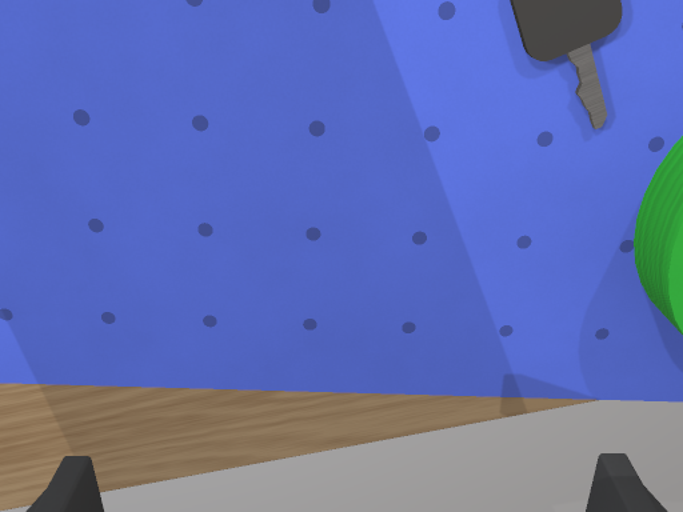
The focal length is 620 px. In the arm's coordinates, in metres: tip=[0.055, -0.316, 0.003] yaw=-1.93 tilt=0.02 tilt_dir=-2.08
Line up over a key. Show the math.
Key: at (570, 38)
Spot straight below the gripper: (337, 286)
Offset right in the image ≈ 0.068 m
Offset up in the image ≈ 0.082 m
Image right, in the arm's axes = (cos(yaw), sin(yaw)) = (cos(-1.93), sin(-1.93)) = (-0.352, -0.936)
Image up, in the arm's axes = (-sin(yaw), cos(yaw)) = (0.936, -0.352)
Move = offset right × image right + offset up × image up = 0.068 × (-0.352, -0.936) + 0.082 × (0.936, -0.352) = (0.053, -0.093) m
New position = tip + move = (0.055, -0.316) + (0.053, -0.093) = (0.108, -0.409) m
Distance to move = √(0.053² + (-0.093)²) = 0.107 m
Lined up before moving (within 0.02 m)? 0.107 ≥ 0.02, so no
